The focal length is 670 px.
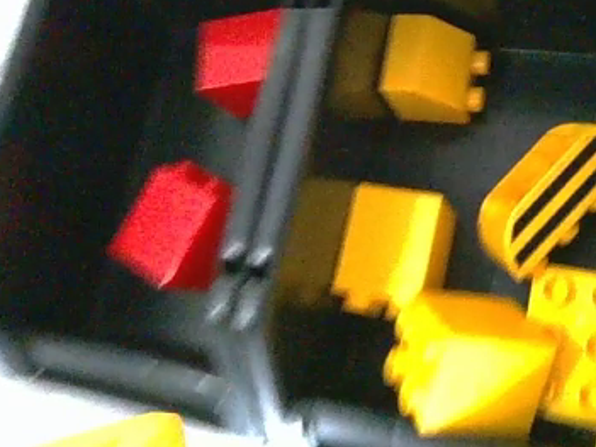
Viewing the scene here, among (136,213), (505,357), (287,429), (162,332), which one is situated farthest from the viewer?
(162,332)

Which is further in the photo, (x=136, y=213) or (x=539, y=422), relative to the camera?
(x=136, y=213)

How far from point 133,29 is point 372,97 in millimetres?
119

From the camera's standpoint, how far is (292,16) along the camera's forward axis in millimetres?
214

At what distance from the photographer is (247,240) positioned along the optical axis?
0.200 metres

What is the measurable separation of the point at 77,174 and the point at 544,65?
19.2 centimetres

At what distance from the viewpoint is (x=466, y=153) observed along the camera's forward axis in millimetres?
258

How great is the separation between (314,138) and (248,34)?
0.086 m

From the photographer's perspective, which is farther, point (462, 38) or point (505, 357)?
point (462, 38)

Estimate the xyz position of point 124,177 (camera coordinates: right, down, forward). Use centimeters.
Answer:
(-7.6, -2.1, 30.9)

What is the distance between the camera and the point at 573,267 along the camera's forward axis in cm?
22.8

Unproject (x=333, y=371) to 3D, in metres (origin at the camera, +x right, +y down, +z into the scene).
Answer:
(0.013, 0.054, 0.246)

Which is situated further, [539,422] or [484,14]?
[484,14]

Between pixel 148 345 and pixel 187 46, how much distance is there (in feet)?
0.450

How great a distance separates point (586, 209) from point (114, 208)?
198 mm

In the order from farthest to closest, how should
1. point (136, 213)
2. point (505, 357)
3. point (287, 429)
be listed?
point (136, 213)
point (287, 429)
point (505, 357)

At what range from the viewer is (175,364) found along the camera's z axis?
24.4 cm

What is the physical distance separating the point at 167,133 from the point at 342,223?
12.0cm

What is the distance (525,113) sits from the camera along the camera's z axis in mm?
252

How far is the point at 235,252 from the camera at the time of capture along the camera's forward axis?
200mm

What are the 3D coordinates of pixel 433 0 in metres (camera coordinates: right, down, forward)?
(0.049, -0.081, 0.235)

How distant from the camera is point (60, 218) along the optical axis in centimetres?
27.8

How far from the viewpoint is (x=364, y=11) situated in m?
0.223
